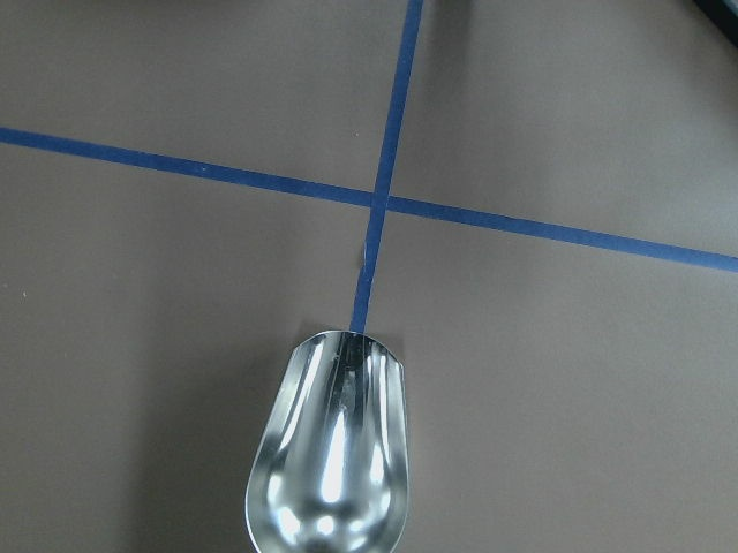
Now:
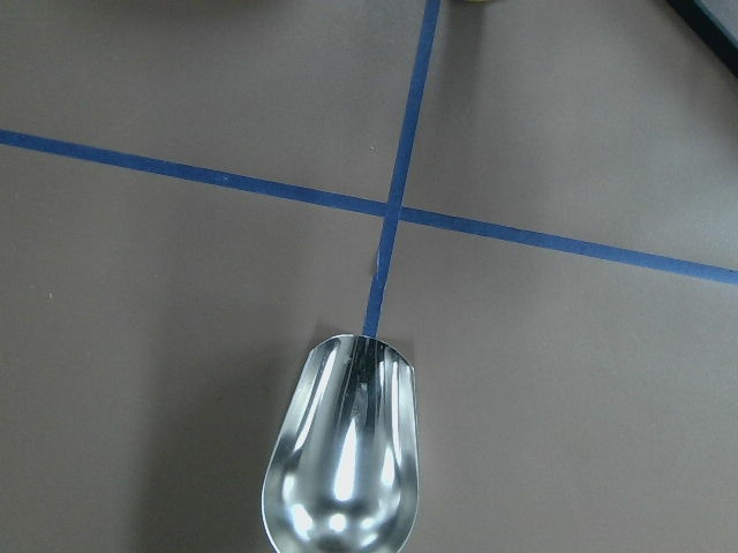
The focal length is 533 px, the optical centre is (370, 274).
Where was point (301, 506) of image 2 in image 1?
[288, 508]
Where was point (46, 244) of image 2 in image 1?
[20, 241]
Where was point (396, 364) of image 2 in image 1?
[384, 361]
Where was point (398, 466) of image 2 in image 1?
[387, 465]
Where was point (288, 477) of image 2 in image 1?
[274, 479]
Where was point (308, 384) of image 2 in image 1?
[293, 382]
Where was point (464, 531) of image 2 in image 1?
[457, 531]
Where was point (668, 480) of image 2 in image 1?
[669, 477]
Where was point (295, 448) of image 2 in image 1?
[280, 449]
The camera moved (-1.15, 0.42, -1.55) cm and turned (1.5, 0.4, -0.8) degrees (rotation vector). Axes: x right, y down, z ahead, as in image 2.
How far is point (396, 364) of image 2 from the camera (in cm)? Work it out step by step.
Same point in image 1: (384, 361)
Lens distortion: small
Corrected for the turn = (384, 361) rotated by (-1.5, -0.4, 0.8) degrees = (379, 376)
Disparity in x = 379 - 396 = -17 px
Pixels from centre = 379 - 370 = 9 px
Depth = (focal length · move right - pixels from centre · move ahead) / disparity = (533 · (-1.15) - 9 · (-1.55)) / (-17) = (-612.95 - (-13.95)) / (-17) = -599 / (-17) = 35.2 cm
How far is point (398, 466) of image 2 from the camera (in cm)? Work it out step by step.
Same point in image 1: (387, 465)
Lens distortion: small
Corrected for the turn = (387, 465) rotated by (-1.5, -0.4, 0.8) degrees = (381, 481)
Disparity in x = 381 - 398 = -17 px
Pixels from centre = 381 - 370 = 11 px
Depth = (focal length · move right - pixels from centre · move ahead) / disparity = (533 · (-1.15) - 11 · (-1.55)) / (-17) = (-612.95 - (-17.05)) / (-17) = -595.9 / (-17) = 35.1 cm
